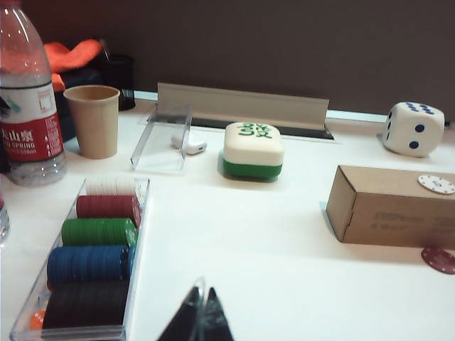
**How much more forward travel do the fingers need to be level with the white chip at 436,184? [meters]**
Around 0.247 m.

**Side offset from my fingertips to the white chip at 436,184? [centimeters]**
23.2 cm right.

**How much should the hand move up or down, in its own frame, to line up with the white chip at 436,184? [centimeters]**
10.8 cm down.

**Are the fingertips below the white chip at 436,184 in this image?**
Yes.

